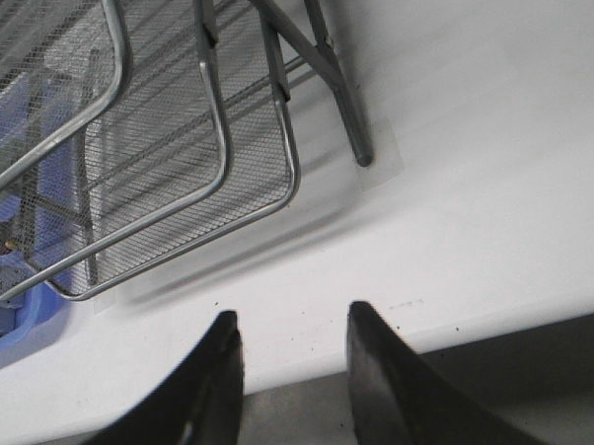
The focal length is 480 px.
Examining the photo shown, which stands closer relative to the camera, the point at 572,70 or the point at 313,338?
the point at 572,70

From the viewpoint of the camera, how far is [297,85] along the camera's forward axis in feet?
1.179

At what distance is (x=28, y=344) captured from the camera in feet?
1.583

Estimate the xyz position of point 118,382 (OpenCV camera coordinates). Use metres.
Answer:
(-0.145, 0.130, 0.400)

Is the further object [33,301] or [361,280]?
[33,301]

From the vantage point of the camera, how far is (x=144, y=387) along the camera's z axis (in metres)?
0.379

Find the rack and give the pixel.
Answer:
(173,183)

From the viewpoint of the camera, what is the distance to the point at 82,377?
1.398 feet

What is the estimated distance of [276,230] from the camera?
1.109ft

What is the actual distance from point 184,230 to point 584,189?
0.250m

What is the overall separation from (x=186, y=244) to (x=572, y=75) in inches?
9.49

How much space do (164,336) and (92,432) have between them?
0.115 metres

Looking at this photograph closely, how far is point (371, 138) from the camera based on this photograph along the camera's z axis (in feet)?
1.018

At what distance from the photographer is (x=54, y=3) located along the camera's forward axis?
0.267 m

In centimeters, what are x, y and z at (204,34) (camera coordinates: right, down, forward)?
(-4.2, -8.5, 21.9)

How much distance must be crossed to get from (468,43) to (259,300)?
0.680 feet

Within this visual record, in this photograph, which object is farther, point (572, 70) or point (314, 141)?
point (314, 141)

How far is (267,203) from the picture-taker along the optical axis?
11.42 inches
